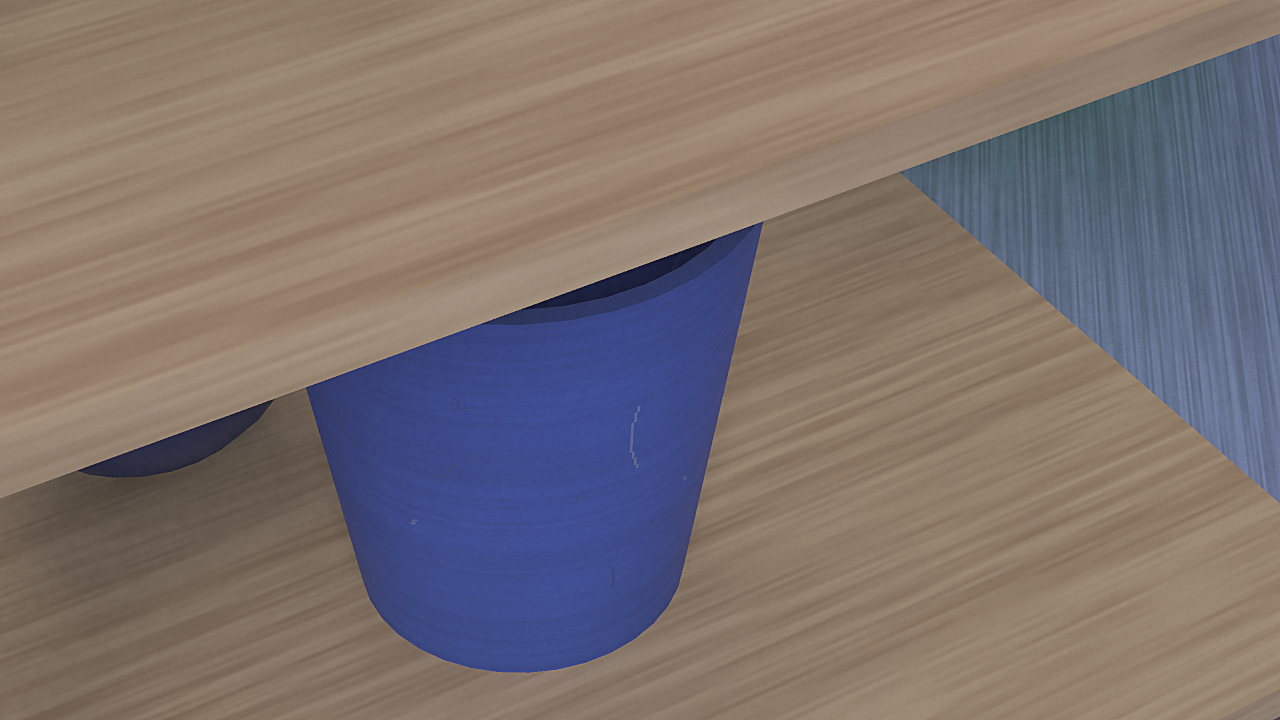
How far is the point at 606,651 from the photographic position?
0.381 meters

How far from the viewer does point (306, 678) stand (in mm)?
377

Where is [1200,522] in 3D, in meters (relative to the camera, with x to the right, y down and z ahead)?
(0.089, 0.026, 0.404)

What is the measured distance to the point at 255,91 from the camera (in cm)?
26.4

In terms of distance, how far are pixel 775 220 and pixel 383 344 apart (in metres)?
0.230

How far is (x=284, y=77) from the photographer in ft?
0.873

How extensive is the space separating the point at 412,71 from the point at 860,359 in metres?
0.181

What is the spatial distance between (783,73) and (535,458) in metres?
0.091

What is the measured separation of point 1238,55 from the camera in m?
0.520

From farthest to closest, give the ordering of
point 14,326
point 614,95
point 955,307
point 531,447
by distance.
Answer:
point 955,307 > point 531,447 > point 614,95 > point 14,326

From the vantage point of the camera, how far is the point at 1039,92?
0.887 ft

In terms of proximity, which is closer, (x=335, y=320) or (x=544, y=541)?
(x=335, y=320)

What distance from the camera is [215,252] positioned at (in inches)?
9.57

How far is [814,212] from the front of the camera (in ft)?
1.530

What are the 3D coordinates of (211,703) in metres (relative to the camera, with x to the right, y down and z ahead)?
(-0.063, 0.050, 0.373)

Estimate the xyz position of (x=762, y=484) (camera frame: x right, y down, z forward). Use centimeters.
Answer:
(2.0, 2.0, 41.0)

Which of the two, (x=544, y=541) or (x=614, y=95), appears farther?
(x=544, y=541)

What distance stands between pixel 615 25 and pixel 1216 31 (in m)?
0.066

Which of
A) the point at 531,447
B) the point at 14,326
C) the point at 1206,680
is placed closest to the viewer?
the point at 14,326

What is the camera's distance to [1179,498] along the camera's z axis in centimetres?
40.9

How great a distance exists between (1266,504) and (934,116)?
0.548ft

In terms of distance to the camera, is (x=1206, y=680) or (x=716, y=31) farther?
(x=1206, y=680)

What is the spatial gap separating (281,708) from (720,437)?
8.9cm
